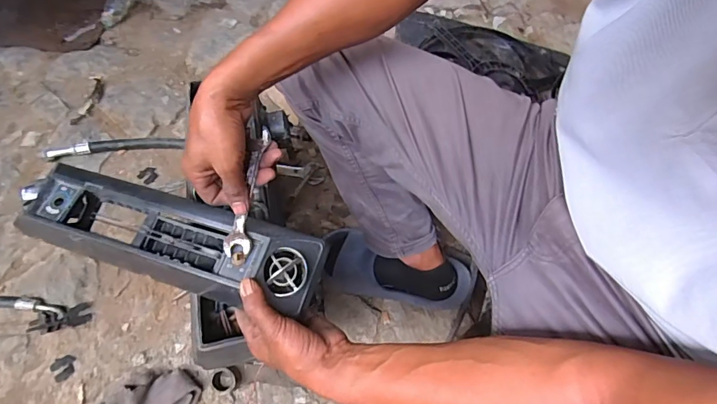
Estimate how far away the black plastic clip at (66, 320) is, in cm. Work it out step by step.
Endpoints: (28, 324), (92, 312)
Real span ≈ 11.8 cm
Apparent span = √((92 − 28)² + (324 − 312)²) = 65 px
Focal length ≈ 440 px
Distance from the camera = focal length × real span ÷ apparent span = 440 × 11.8 ÷ 65 = 79.9 cm
